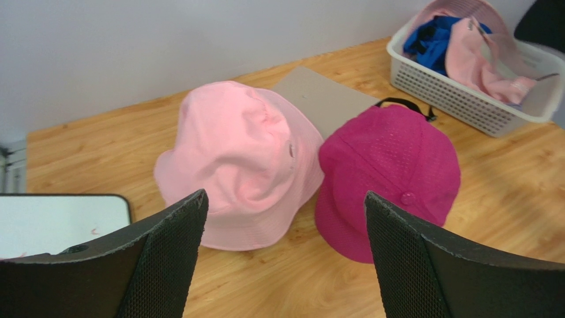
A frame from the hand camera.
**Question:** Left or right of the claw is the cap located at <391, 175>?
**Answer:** Right

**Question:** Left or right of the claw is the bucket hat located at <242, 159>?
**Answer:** Left

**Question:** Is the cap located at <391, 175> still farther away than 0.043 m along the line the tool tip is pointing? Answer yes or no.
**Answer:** Yes

